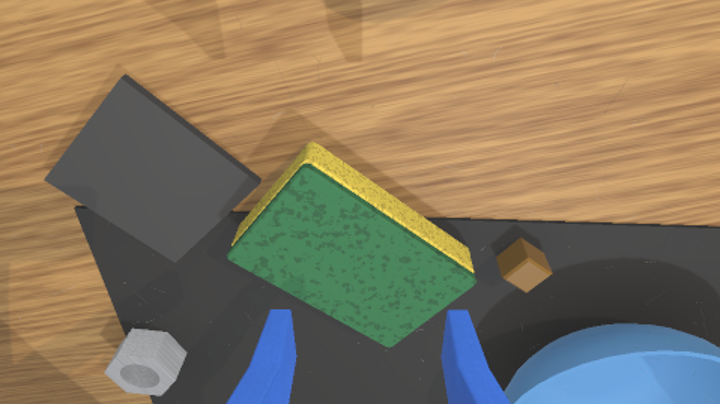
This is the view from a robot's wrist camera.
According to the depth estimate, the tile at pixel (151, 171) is 0.23 m from the camera.
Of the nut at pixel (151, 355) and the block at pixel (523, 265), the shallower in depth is the block.
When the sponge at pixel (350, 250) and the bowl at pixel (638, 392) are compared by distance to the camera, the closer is the sponge.
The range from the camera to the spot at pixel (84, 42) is 0.20 m.
